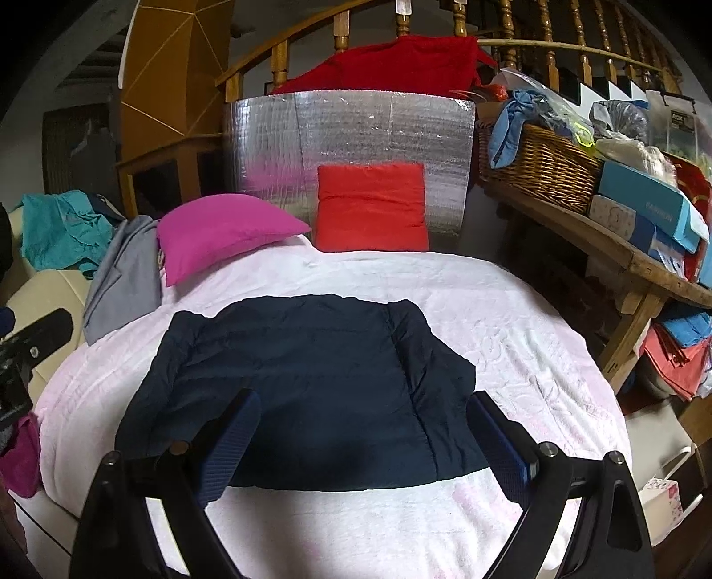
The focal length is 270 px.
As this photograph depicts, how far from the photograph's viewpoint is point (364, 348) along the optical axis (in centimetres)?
39.0

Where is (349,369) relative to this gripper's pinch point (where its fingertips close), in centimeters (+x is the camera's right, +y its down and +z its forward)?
(-1.6, 3.7, 22.4)

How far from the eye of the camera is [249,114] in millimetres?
826

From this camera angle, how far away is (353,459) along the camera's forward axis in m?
0.26

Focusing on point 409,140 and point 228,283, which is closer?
point 228,283

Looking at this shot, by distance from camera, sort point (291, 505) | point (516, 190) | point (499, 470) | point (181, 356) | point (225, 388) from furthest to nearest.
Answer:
point (516, 190) → point (181, 356) → point (225, 388) → point (291, 505) → point (499, 470)

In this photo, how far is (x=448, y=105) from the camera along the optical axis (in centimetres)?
79.2

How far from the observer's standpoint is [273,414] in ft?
0.92

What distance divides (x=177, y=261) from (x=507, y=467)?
698 millimetres

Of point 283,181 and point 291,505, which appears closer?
point 291,505

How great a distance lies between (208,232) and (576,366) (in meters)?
0.89

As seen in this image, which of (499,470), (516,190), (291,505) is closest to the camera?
(499,470)

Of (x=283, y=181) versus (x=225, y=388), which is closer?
(x=225, y=388)

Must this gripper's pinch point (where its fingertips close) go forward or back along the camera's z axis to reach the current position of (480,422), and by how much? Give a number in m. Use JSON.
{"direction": "back", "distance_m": 0.037}

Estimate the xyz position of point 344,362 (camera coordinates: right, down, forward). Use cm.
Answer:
(-2.1, 6.6, 36.2)

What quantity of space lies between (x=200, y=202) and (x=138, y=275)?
0.911 ft

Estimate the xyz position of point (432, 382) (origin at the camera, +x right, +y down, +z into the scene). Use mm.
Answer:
(91, 86, 329)

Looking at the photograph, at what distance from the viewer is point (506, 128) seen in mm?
551

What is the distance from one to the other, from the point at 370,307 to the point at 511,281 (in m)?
0.49

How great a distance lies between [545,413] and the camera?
347 mm

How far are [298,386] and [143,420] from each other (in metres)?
0.22

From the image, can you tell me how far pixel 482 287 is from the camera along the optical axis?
670 mm

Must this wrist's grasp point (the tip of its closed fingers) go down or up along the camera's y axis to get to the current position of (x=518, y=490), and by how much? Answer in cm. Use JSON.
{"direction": "down", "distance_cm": 1.8}

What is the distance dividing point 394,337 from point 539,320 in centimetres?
40.0

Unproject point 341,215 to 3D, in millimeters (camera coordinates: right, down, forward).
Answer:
(-69, -343, 919)

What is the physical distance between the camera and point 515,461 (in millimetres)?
65

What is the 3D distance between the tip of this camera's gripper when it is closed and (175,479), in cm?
9.3
